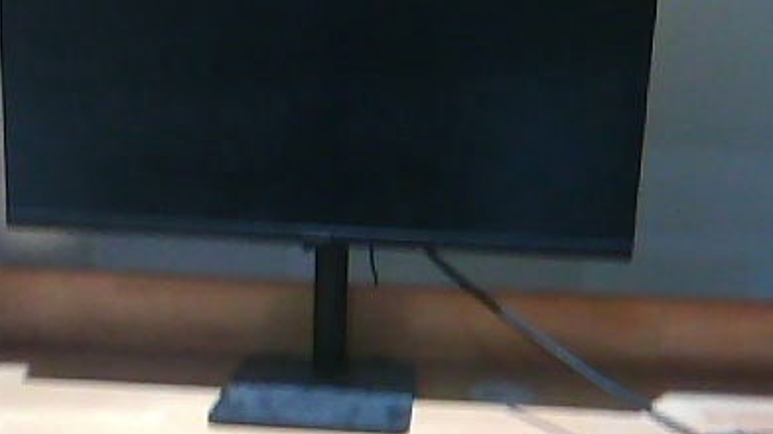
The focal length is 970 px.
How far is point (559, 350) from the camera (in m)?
1.003
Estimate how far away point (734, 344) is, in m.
1.053
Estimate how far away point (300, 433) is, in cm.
82.6
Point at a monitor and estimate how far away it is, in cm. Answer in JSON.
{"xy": [334, 50], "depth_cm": 79.9}
